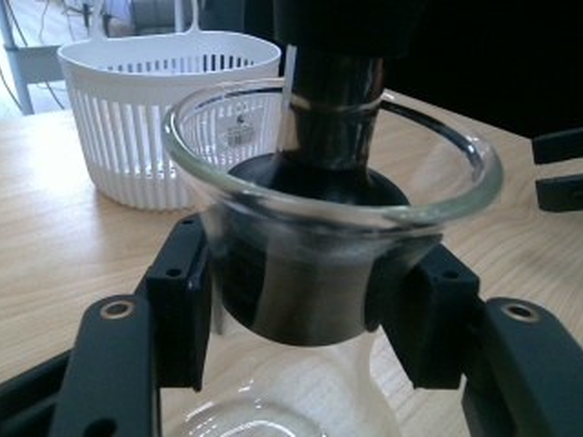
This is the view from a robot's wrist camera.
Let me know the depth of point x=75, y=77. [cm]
22.8
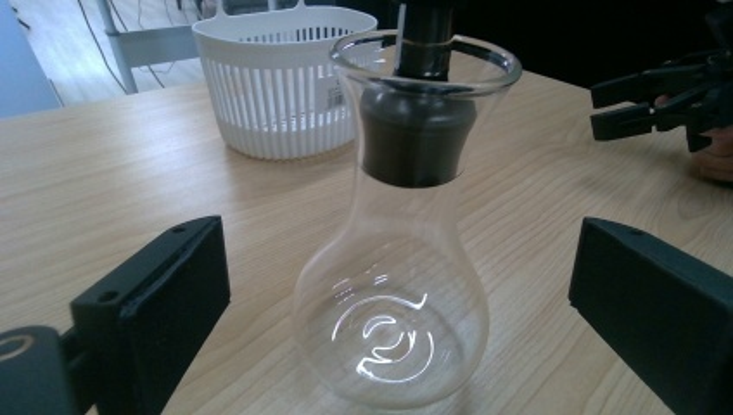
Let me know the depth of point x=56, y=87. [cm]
203.1
